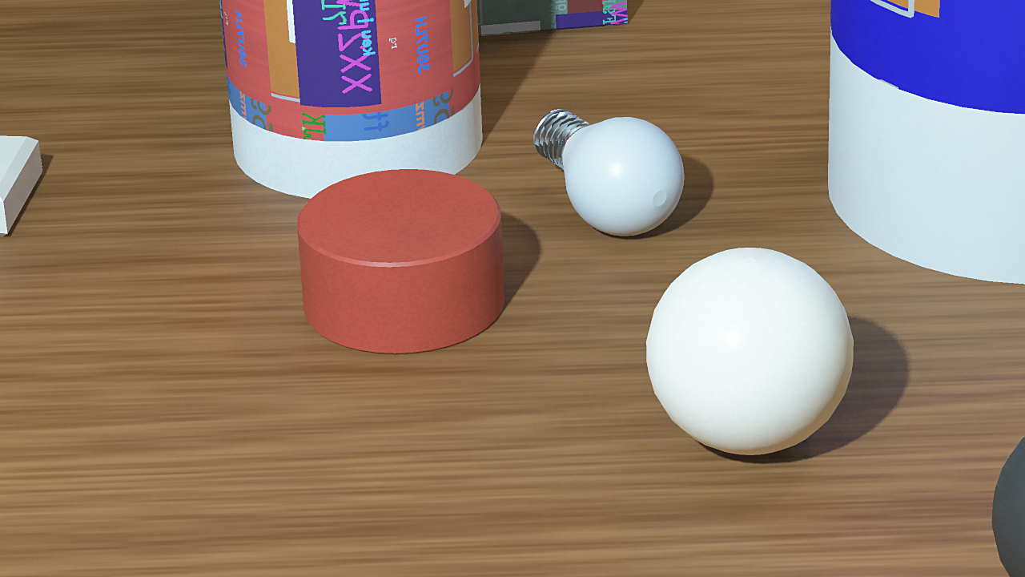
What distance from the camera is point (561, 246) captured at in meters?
0.662

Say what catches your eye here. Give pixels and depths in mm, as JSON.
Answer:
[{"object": "cylinder", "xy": [401, 260], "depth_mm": 614}]

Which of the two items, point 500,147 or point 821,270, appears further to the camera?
point 500,147

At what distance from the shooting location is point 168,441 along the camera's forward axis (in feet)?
1.961

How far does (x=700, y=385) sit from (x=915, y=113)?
3.93 inches

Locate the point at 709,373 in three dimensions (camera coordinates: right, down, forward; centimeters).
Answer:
(3.7, 1.6, 56.4)

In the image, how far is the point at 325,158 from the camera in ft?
2.229

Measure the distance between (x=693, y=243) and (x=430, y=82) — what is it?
2.77 inches

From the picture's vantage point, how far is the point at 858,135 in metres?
0.650

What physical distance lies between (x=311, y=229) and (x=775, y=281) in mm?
110

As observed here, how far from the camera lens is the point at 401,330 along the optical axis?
0.620 meters

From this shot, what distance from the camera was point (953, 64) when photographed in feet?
2.038

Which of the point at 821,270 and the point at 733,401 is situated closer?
the point at 733,401

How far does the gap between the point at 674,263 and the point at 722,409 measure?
0.303ft

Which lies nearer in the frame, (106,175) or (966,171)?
(966,171)

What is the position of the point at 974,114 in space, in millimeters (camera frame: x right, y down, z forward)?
(96, -36, 625)

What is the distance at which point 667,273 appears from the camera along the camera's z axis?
0.650 metres

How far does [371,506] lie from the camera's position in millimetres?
575
